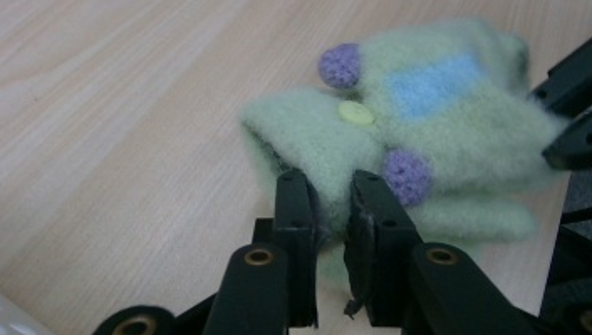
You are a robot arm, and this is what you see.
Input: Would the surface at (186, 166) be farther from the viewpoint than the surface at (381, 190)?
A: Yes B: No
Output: A: Yes
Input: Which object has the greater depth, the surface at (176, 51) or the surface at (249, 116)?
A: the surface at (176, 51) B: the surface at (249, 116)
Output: A: the surface at (176, 51)
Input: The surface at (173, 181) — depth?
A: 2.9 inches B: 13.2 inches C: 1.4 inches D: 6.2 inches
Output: D: 6.2 inches
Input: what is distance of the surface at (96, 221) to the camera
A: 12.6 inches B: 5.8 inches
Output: B: 5.8 inches
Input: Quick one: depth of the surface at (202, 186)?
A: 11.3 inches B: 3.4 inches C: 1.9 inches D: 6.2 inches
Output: D: 6.2 inches
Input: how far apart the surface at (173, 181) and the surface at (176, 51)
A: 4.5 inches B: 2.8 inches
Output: B: 2.8 inches
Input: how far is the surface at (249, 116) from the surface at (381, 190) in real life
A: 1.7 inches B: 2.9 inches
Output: A: 1.7 inches
